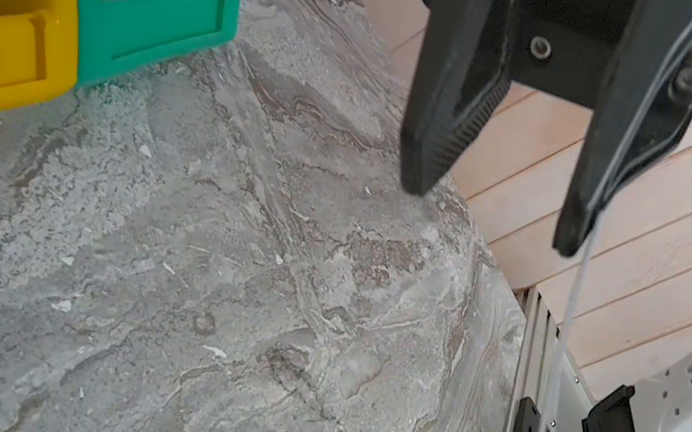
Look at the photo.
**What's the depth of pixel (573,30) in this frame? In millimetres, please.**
~154 millimetres.

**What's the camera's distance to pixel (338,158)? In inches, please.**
~19 inches.

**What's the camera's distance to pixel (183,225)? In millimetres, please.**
~330 millimetres.

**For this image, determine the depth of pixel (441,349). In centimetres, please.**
~48 centimetres.

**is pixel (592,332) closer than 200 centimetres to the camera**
Yes.

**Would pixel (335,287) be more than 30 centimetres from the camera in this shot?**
Yes.

